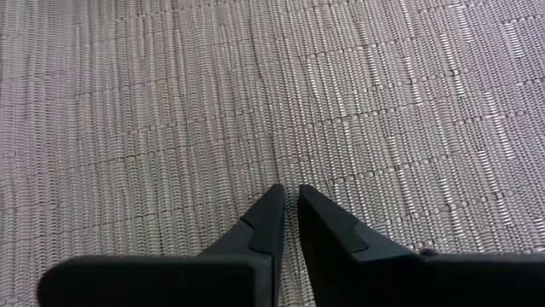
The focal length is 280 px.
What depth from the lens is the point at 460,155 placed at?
0.359ft

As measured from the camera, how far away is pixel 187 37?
0.122 metres

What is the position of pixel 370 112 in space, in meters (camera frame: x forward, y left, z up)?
(0.114, -0.041, 0.017)

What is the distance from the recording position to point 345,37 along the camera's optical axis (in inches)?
4.77

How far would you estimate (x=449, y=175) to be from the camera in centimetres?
10.5

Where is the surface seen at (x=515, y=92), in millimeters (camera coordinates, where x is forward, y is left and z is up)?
(115, -102, 26)

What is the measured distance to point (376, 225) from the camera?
10.1 cm

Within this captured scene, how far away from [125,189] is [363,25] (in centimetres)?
12.3

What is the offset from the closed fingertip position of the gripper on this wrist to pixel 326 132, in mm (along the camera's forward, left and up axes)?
(5, -12, 27)

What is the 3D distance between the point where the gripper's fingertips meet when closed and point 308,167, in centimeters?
1.4

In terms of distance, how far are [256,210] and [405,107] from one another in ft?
0.252

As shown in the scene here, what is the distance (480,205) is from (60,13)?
194 mm

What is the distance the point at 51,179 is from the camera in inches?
4.42

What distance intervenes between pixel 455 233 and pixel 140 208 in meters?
0.120

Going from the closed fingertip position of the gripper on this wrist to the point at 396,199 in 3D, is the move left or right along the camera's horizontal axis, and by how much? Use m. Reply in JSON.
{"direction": "right", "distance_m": 0.036}

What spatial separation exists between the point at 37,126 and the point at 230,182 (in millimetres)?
86

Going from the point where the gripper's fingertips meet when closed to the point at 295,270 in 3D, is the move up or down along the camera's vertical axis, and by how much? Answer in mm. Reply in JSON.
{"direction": "down", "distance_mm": 24}

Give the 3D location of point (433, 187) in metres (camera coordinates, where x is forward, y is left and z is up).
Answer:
(0.104, -0.061, -0.012)

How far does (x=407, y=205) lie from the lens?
4.03 inches

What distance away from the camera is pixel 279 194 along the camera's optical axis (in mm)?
96

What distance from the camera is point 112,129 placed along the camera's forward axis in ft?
0.380

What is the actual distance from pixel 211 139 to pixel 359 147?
0.060 m
